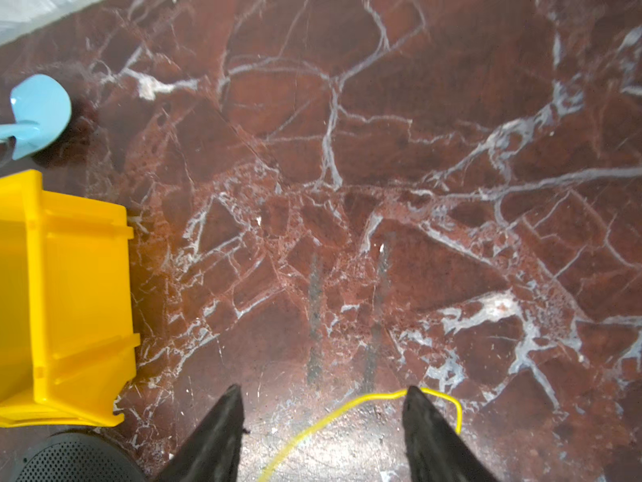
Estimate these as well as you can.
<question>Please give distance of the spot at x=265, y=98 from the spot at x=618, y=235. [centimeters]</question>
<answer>26.9 cm.</answer>
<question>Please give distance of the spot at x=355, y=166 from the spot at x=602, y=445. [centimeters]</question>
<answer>23.5 cm.</answer>
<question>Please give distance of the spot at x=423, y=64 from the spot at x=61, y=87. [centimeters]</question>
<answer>32.9 cm.</answer>
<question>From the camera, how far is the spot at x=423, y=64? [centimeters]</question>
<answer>20.6 cm.</answer>
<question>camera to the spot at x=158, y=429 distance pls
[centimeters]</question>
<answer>23.6 cm.</answer>
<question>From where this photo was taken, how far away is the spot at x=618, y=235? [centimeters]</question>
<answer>17.6 cm.</answer>
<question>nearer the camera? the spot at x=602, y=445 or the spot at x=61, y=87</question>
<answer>The spot at x=602, y=445.</answer>
